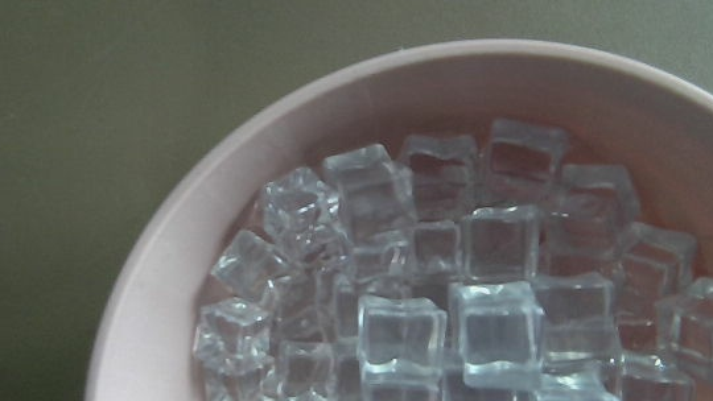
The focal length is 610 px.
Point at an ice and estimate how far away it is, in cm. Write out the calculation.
Position in the image: (498, 235)
Edges: (463, 246), (537, 241)
Size in the image = √((537 − 463)² + (246 − 241)²) = 74 px
Actual size ≈ 2.3 cm
Distance from the camera = focal length × actual size / size in the image = 610 × 2.3 / 74 = 19.0 cm
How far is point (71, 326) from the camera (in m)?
0.25
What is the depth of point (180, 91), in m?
0.25
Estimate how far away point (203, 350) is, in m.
0.20
